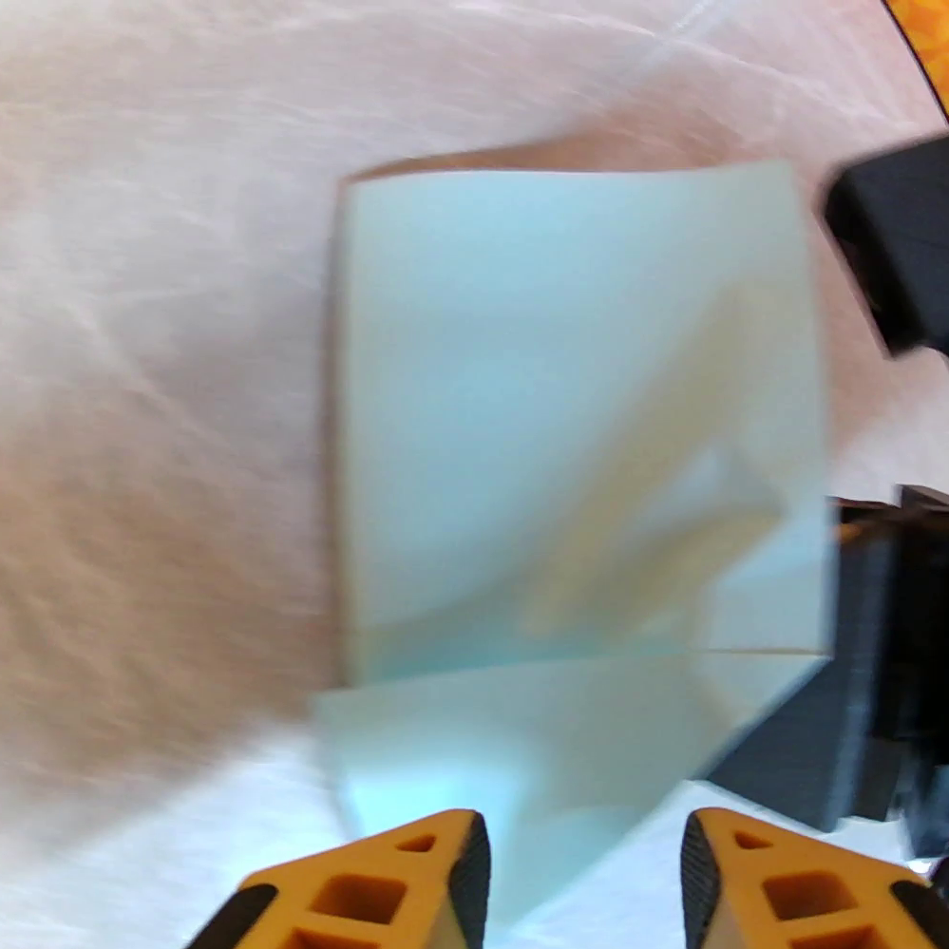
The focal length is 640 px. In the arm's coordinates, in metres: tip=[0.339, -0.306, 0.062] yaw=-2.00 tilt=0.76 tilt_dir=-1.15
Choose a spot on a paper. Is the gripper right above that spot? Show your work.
Paper: pixel (587, 521)
Spot straight below the gripper: (413, 730)
Gap right in the image ≈ 0.047 m
Gap up in the image ≈ 0.047 m
Image right, in the arm's axes = (cos(yaw), sin(yaw)) = (cos(-2.00), sin(-2.00)) = (-0.416, -0.909)
Image up, in the arm's axes = (-sin(yaw), cos(yaw)) = (0.909, -0.416)
Move = gap right × image right + gap up × image up = 0.047 × (-0.416, -0.909) + 0.047 × (0.909, -0.416) = (0.023, -0.062) m
New position = tip + move = (0.339, -0.306) + (0.023, -0.062) = (0.362, -0.368) m
Distance to move = √(0.023² + (-0.062)²) = 0.066 m
Lined up (within 0.02 m)? 0.066 ≥ 0.02, so no
